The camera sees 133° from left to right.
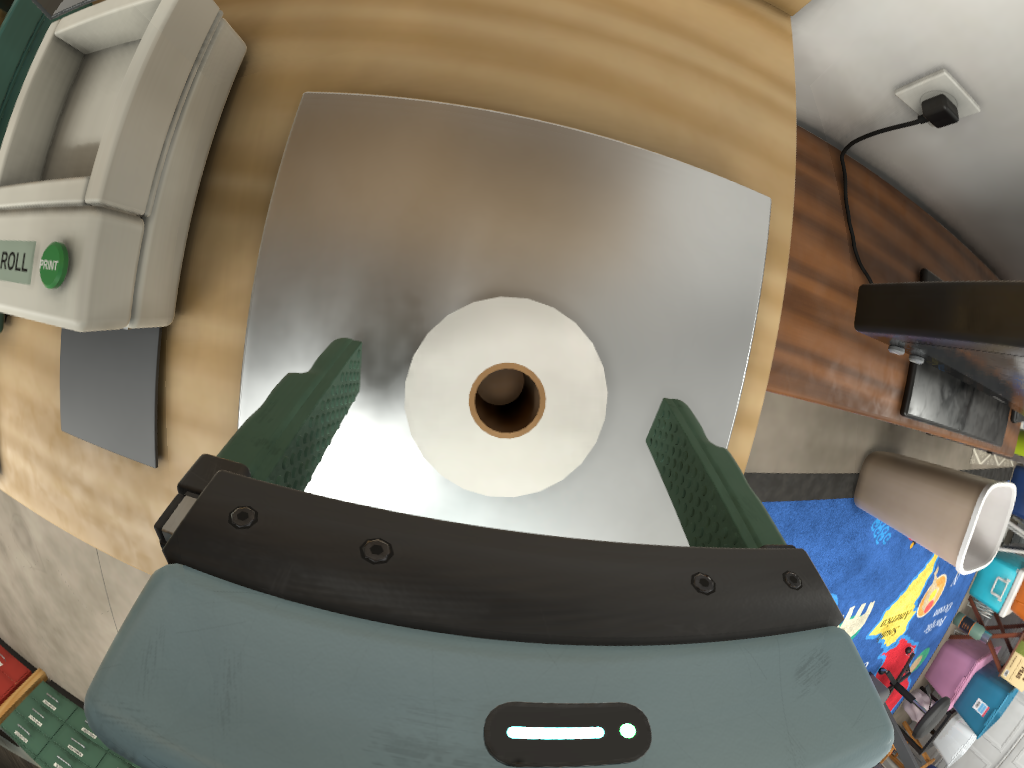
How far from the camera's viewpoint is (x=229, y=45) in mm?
196

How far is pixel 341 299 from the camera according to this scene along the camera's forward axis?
0.21m

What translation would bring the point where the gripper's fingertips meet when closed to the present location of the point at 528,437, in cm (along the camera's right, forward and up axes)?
(0.6, 2.0, -1.8)

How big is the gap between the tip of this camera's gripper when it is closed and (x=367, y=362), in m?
0.10

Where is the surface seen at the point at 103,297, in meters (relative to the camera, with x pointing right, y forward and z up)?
(-0.227, 0.167, 0.048)

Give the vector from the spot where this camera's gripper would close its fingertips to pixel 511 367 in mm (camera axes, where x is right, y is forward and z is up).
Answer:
(0, 15, 10)

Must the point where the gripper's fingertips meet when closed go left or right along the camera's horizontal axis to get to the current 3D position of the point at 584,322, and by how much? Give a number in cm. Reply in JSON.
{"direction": "right", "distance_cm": 3.8}

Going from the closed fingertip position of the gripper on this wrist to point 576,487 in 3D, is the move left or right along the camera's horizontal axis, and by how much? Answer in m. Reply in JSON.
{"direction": "right", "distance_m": 0.036}

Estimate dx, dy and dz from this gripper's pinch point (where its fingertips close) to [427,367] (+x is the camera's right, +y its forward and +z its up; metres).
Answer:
(-0.032, 0.013, 0.010)

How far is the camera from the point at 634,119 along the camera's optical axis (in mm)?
260

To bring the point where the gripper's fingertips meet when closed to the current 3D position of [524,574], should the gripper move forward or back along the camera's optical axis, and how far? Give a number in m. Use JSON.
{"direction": "back", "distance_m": 0.095}

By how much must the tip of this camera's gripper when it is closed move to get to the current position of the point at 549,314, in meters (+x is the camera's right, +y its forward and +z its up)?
(0.014, 0.014, 0.030)

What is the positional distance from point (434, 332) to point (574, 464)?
7.6 cm

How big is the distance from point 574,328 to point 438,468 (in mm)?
77

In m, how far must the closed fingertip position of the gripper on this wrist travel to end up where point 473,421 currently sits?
0.03

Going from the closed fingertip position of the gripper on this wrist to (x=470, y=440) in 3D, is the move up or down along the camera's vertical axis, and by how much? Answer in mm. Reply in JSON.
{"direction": "down", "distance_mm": 19}

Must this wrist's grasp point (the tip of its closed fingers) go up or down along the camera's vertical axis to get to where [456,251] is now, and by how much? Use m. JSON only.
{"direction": "up", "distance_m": 0.071}

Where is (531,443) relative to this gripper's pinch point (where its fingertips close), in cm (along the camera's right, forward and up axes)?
(0.7, 2.0, -2.0)

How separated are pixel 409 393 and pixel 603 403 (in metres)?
0.08

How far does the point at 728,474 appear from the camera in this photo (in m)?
0.11
